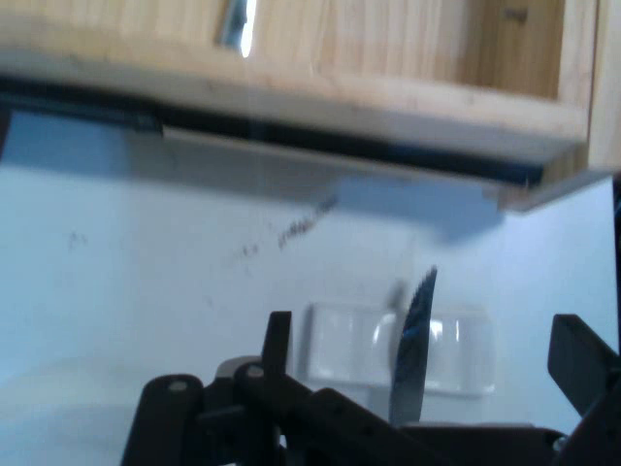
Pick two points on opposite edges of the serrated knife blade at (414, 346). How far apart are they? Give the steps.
Real span ~ 1.5 cm
Edge pixels: (399, 344), (428, 348)
Span in the image = sqrt((428 - 399)**2 + (348 - 344)**2) = 29 px
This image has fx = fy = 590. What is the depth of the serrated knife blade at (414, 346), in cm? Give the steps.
Depth = focal length * real span / span in the image = 590 * 1.5 / 29 = 30.5 cm
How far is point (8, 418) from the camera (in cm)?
31.5
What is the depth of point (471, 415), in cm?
33.4
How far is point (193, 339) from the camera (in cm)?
33.0
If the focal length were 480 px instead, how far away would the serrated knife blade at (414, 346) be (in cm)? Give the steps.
Depth = focal length * real span / span in the image = 480 * 1.5 / 29 = 24.8 cm
